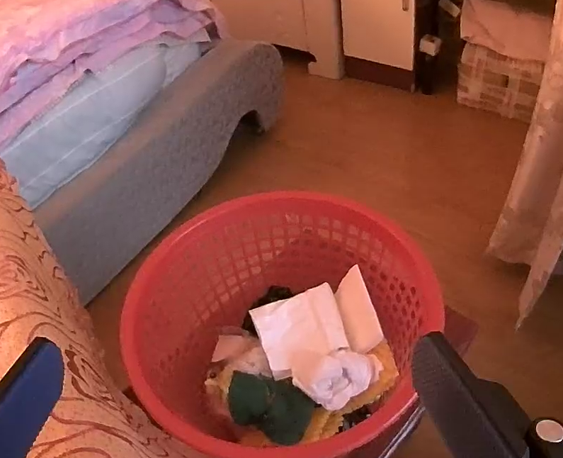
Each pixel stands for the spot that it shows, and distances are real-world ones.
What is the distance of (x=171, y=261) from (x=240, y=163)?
3.242 ft

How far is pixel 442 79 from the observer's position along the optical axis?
150.9cm

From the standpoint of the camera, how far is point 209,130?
1.117 metres

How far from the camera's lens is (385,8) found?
1318 millimetres

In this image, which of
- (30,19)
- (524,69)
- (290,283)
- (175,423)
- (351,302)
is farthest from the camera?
(524,69)

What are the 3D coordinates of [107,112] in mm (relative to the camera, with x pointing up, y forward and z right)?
(270, 925, -398)

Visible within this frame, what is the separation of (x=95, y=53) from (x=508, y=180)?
112.9 cm

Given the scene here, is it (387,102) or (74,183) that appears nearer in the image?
(74,183)

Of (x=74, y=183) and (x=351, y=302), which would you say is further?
(x=74, y=183)

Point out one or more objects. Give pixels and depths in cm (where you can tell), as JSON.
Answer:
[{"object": "red plastic mesh basket", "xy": [277, 244]}, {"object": "wooden floor", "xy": [384, 152], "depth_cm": 125.7}]

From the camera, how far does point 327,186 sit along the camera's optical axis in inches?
46.24

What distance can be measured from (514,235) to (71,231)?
93.5 centimetres

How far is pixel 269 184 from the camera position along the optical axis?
3.922ft

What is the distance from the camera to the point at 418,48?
138.1 cm

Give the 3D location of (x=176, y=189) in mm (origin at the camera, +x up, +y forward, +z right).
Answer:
(101, 1092, -267)

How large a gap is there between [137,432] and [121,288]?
831 millimetres

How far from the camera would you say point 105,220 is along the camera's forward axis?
0.927 m

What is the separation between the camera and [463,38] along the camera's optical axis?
1292 mm
